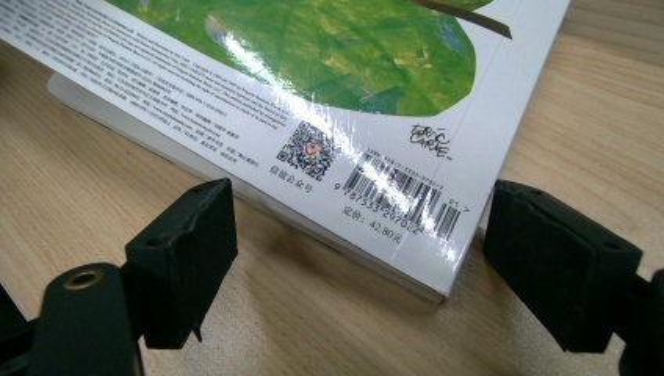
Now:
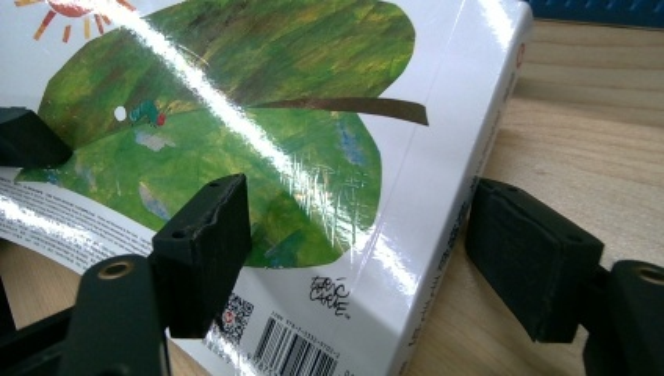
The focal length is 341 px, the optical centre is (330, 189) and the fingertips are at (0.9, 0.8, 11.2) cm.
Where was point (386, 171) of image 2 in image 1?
[479, 60]
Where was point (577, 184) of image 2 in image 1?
[606, 102]
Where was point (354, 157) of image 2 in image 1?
[452, 45]
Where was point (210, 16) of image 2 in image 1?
out of view
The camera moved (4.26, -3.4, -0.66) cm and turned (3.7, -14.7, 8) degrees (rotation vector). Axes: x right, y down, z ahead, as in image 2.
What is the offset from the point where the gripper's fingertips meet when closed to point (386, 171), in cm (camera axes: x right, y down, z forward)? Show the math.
Same point in image 1: (479, 60)
Lens distortion: small
With the camera's turn undone = (479, 60) rotated by (-3.7, 14.7, -8) degrees = (571, 39)
Parallax in x = 571 − 386 = 185 px
Pixels from centre = 571 − 330 = 241 px
Depth = (focal length × move right − pixels from centre × move ahead) ÷ parallax = (341 × 4.26 − 241 × (-0.66)) ÷ 185 = (1452.66 − (-159.06)) ÷ 185 = 1611.72 ÷ 185 = 8.7 cm
Right of the camera = (x − centre x) × depth ÷ focal length = (386 − 330) × 8.7 ÷ 341 = 1.4 cm
Down from the camera = (y − centre y) × depth ÷ focal length = (171 − 189) × 8.7 ÷ 341 = -0.5 cm
From the fingertips = (right, down, depth) − fingertips = (1.4, -0.5, 8.7) − (0.9, 0.8, 11.2) = (0.5, -1.3, -2.5) cm
Is that point where the fingertips would close? no
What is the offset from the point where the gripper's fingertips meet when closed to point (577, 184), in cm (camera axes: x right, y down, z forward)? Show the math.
Same point in image 1: (606, 102)
Lens distortion: small
With the camera's turn undone = (606, 102) rotated by (-3.7, 14.7, -8) degrees = (764, 48)
Parallax in x = 764 − 577 = 187 px
Pixels from centre = 764 − 330 = 434 px
Depth = (focal length × move right − pixels from centre × move ahead) ÷ parallax = (341 × 4.26 − 434 × (-0.66)) ÷ 187 = (1452.66 − (-286.44)) ÷ 187 = 1739.1 ÷ 187 = 9.3 cm
Right of the camera = (x − centre x) × depth ÷ focal length = (577 − 330) × 9.3 ÷ 341 = 6.7 cm
Down from the camera = (y − centre y) × depth ÷ focal length = (184 − 189) × 9.3 ÷ 341 = -0.1 cm
From the fingertips = (right, down, depth) − fingertips = (6.7, -0.1, 9.3) − (0.9, 0.8, 11.2) = (5.8, -0.9, -1.9) cm
Is that point where the fingertips would close? no
